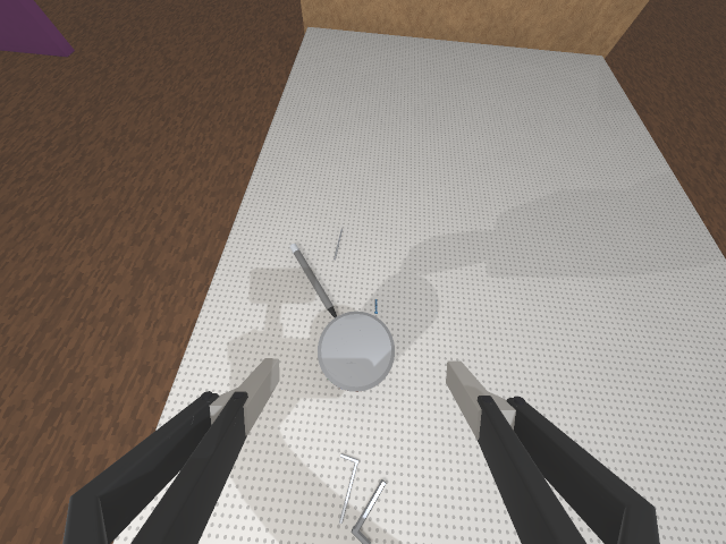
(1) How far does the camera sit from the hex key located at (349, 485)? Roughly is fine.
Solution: 27 cm.
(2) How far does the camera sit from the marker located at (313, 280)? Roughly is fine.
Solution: 37 cm.
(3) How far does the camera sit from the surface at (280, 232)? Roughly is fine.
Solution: 41 cm.
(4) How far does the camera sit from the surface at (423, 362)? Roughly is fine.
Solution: 34 cm.
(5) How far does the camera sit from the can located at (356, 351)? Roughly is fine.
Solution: 23 cm.
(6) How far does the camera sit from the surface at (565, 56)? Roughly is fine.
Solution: 70 cm.
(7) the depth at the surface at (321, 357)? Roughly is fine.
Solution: 23 cm.
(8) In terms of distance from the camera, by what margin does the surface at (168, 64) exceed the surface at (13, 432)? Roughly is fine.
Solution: 91 cm.
